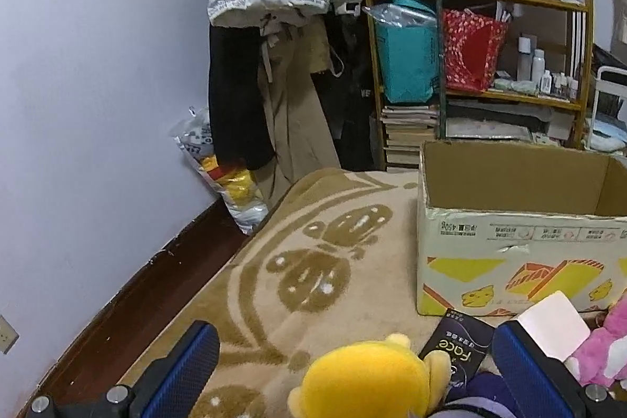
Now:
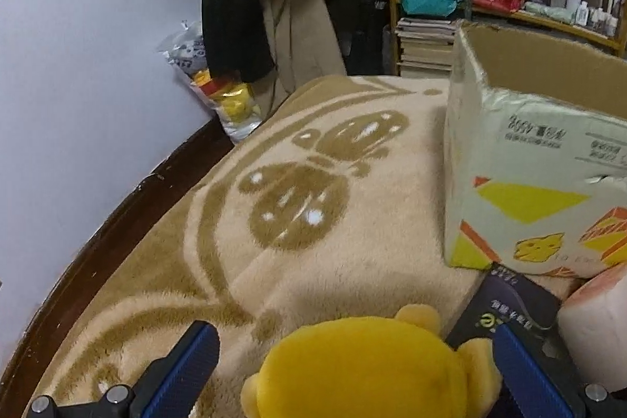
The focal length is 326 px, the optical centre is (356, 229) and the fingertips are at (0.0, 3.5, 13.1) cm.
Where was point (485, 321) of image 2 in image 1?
[441, 344]
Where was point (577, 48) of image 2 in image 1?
[512, 146]
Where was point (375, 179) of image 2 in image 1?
[369, 259]
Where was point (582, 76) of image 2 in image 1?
[517, 167]
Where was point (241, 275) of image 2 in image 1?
[277, 330]
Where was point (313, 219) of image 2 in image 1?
[326, 290]
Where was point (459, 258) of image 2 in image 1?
[426, 309]
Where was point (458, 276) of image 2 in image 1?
[427, 321]
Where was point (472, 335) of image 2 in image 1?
[431, 349]
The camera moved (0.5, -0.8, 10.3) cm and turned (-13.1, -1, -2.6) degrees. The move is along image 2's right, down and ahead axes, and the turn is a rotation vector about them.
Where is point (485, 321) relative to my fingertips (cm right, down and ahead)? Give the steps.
Same point in image 1: (441, 344)
Lens distortion: too large to triangulate
Depth ≈ 14.7 cm
Right of the camera ≈ 6.3 cm
Down from the camera ≈ 4.5 cm
Offset = (right, down, depth) − fingertips = (6.3, 4.5, 14.7) − (0.0, 3.5, 13.1) = (6.3, 1.0, 1.6) cm
Between the fingers? no
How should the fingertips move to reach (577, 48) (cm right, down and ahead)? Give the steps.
Same point in image 1: (512, 146)
Lens distortion: too large to triangulate
Depth ≈ 18.4 cm
Right of the camera ≈ 17.6 cm
Down from the camera ≈ -14.4 cm
Offset = (right, down, depth) − fingertips = (17.6, -14.4, 18.4) − (0.0, 3.5, 13.1) = (17.6, -17.9, 5.3) cm
Between the fingers? no
